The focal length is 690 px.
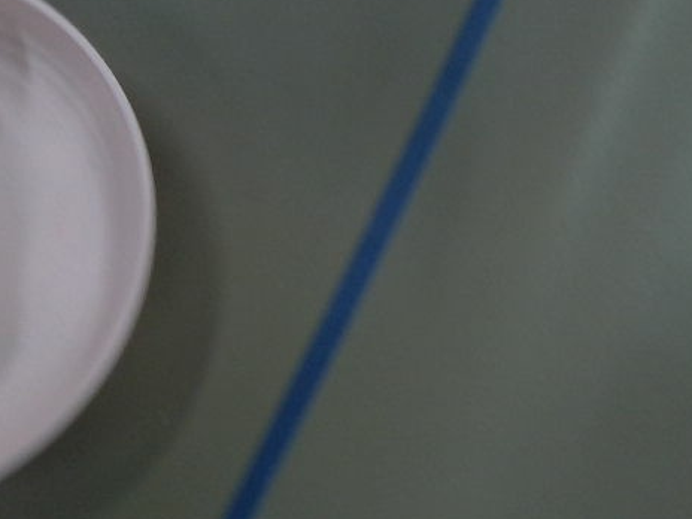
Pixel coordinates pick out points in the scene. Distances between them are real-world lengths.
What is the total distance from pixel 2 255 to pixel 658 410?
9.75 inches

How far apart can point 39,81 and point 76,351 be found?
97mm

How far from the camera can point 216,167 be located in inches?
10.14

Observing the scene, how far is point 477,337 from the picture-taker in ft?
0.838

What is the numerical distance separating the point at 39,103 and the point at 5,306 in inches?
2.90

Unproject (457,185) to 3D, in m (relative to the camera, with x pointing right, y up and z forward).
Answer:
(0.041, 0.028, 0.256)

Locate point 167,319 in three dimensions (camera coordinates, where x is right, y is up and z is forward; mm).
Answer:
(-65, -22, 257)

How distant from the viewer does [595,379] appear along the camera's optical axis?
0.256m

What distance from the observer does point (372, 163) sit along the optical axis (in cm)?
25.7

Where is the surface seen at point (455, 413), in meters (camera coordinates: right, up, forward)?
(0.041, -0.057, 0.255)

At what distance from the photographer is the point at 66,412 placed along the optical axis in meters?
0.242

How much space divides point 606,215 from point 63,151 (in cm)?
20.0

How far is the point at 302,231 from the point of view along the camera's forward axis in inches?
10.10

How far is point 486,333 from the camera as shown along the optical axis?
0.255 meters

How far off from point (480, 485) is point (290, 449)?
0.072 metres

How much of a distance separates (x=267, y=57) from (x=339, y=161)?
4.7cm

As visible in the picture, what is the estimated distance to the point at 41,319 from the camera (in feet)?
0.827

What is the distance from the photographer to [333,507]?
255mm
